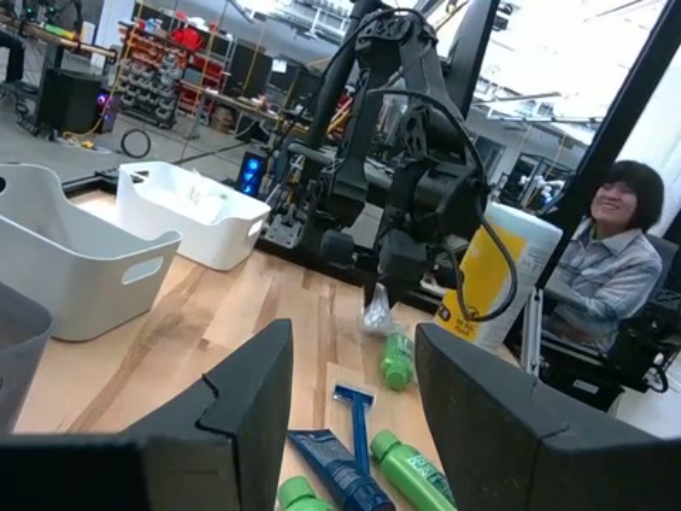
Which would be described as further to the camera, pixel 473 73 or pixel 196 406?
pixel 473 73

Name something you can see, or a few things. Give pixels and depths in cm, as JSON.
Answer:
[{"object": "blue plastic razor", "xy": [355, 416], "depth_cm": 42.4}, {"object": "shiny green tube", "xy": [396, 359], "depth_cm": 52.1}]

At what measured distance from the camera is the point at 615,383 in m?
0.882

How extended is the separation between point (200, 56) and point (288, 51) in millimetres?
771

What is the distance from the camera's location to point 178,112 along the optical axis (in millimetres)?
4059

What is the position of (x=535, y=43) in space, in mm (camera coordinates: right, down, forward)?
(1670, -1825, 4050)

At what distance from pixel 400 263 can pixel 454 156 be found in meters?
0.137

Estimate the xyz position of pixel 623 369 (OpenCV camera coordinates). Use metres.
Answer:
(0.533, 0.216, 0.892)

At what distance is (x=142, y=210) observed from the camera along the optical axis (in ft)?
1.972

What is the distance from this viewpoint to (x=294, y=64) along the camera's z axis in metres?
4.045

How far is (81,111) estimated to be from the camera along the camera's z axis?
3443 mm

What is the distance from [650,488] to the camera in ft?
0.143

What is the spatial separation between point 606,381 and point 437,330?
93.9cm

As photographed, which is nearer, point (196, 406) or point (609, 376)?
point (196, 406)

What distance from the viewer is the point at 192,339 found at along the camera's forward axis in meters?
0.455

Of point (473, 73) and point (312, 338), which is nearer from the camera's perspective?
point (312, 338)

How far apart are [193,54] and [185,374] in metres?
4.155

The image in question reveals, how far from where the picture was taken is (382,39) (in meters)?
0.618
